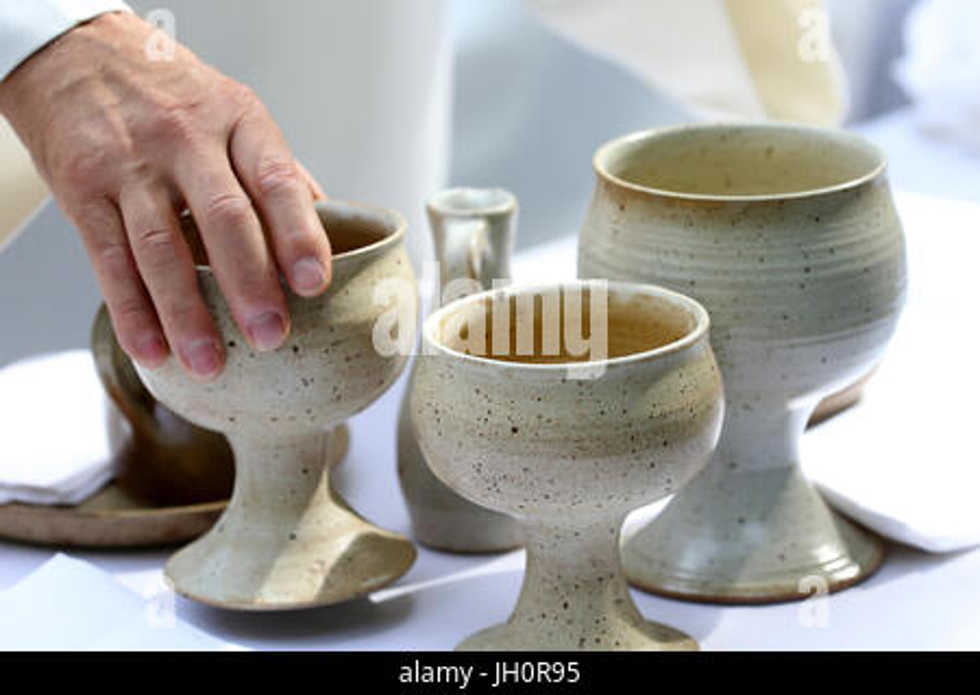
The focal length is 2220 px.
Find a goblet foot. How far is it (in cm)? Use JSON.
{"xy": [750, 541], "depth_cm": 92.0}
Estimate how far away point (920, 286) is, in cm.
119.3
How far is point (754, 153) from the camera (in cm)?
96.8
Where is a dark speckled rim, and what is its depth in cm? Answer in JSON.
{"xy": [732, 127], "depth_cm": 96.9}
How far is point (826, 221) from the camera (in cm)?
87.1
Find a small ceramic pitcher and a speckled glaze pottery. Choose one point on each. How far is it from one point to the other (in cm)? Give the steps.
Small ceramic pitcher: pixel (460, 275), depth ≈ 92.2 cm
Speckled glaze pottery: pixel (767, 334), depth ≈ 87.5 cm
Difference in the image plane ≈ 12.4 cm
Depth difference = 92.2 - 87.5 = 4.7 cm
Straight-line distance = √(difference in the image plane² + depth difference²) = √(12.4² + 4.7²) = 13.3 cm
